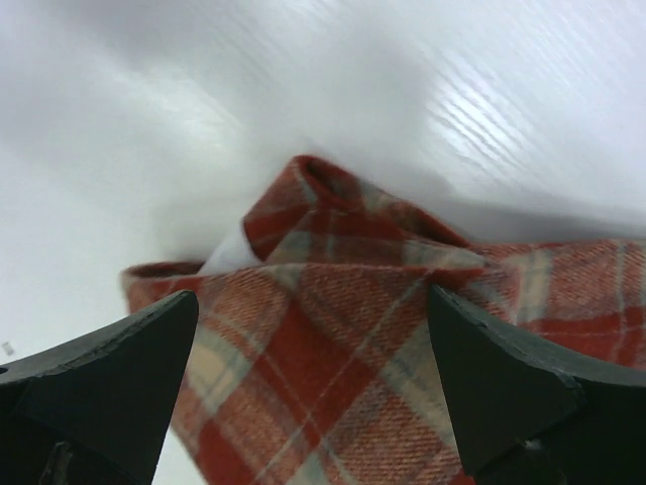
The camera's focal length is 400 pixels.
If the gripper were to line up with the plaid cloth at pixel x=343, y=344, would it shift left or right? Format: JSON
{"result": "right"}

